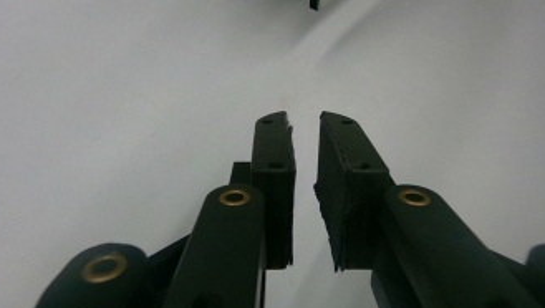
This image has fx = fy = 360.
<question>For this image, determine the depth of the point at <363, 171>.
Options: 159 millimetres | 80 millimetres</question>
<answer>80 millimetres</answer>
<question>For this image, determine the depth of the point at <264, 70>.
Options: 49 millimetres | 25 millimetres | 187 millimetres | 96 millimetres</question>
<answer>187 millimetres</answer>
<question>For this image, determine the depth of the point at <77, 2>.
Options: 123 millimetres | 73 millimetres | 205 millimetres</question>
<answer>205 millimetres</answer>
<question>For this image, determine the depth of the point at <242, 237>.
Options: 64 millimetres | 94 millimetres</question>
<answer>64 millimetres</answer>
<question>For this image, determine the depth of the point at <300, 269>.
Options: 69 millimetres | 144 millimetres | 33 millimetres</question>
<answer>144 millimetres</answer>
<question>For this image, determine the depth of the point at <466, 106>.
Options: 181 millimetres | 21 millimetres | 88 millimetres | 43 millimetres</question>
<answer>181 millimetres</answer>
